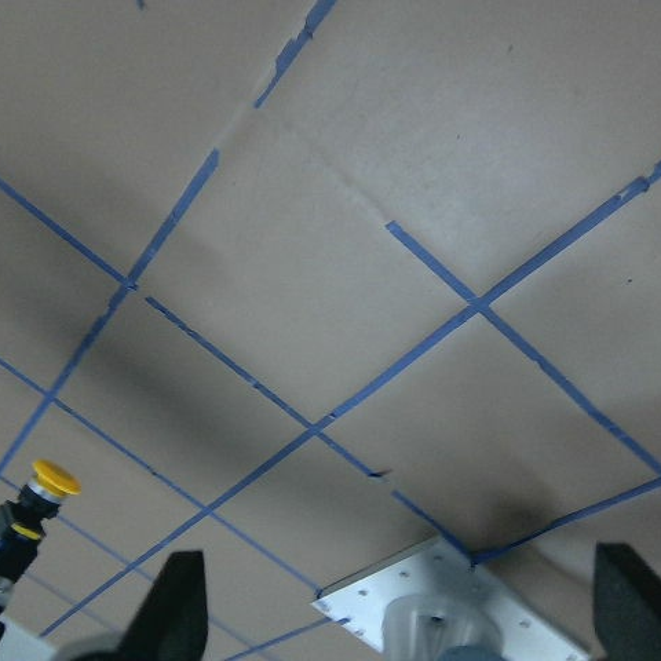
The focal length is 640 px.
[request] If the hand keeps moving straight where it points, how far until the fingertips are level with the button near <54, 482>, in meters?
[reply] 0.340
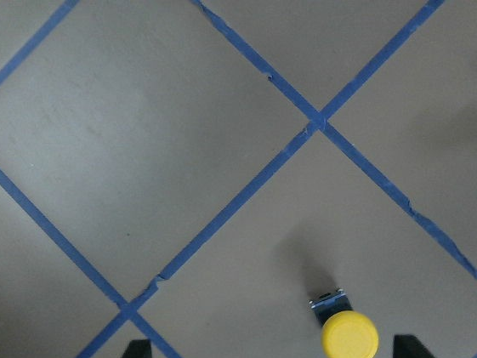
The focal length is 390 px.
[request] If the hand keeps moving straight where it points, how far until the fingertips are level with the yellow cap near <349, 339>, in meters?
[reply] 0.103
